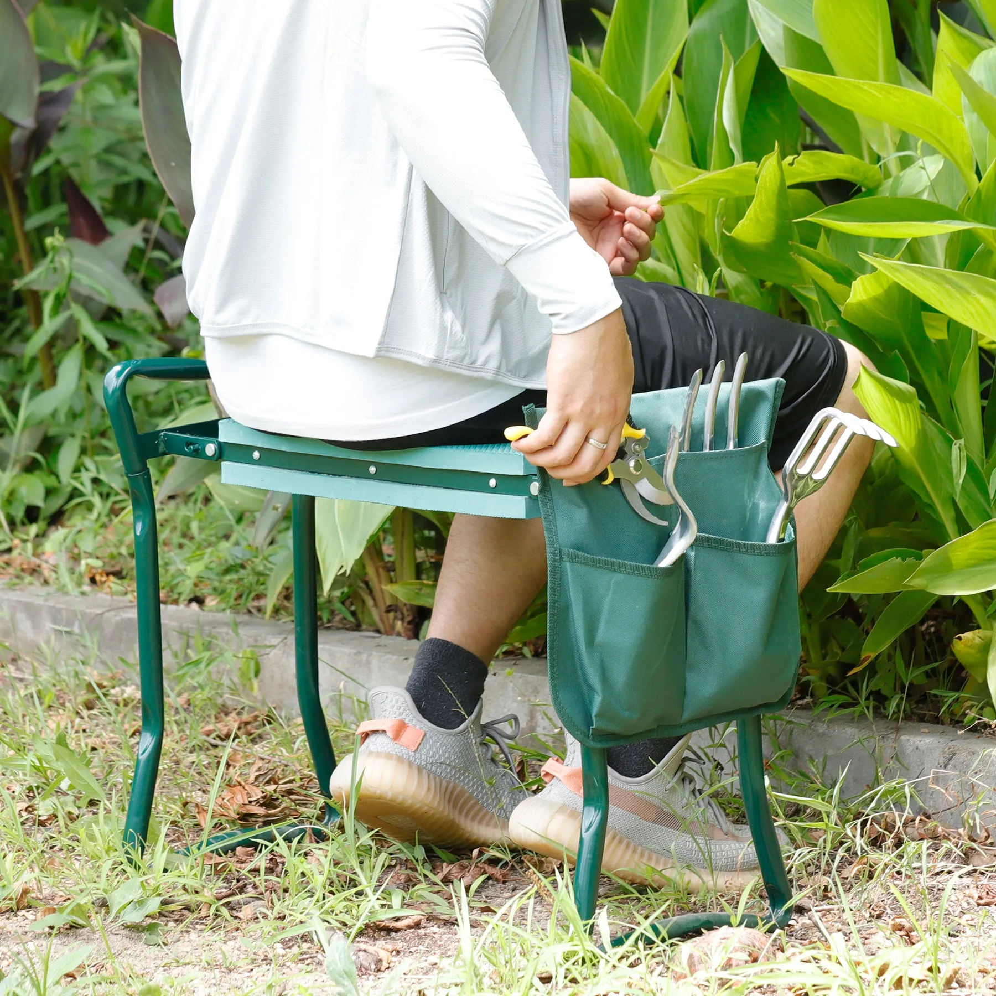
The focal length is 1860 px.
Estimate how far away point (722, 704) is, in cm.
181.7
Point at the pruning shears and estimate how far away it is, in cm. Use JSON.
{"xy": [627, 470], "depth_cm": 175.6}
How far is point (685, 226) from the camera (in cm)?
250.2
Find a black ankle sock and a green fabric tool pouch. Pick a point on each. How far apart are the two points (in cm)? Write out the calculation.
Black ankle sock: at (446, 682), depth ≈ 210.4 cm
Green fabric tool pouch: at (680, 607), depth ≈ 179.3 cm
Gap in the image plane ≈ 25.6 cm
Depth gap = 210.4 − 179.3 = 31.1 cm
Distance = √(gap in the image plane² + depth gap²) = √(25.6² + 31.1²) = 40.3 cm
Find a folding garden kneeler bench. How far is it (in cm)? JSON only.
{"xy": [592, 592], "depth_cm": 174.6}
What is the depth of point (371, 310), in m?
1.770
